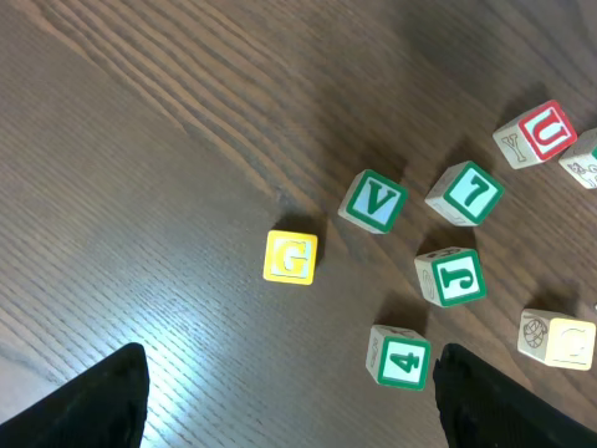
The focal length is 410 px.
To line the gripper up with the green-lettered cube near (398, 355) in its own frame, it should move 68 mm to the right and 108 mm down.
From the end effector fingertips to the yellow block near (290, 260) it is 149 mm.
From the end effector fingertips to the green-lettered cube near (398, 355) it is 172 mm.
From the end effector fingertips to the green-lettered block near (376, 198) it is 168 mm.
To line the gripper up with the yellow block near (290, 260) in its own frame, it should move 1 mm to the right and 54 mm down.
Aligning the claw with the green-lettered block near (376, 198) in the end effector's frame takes 54 mm to the right and 22 mm down.
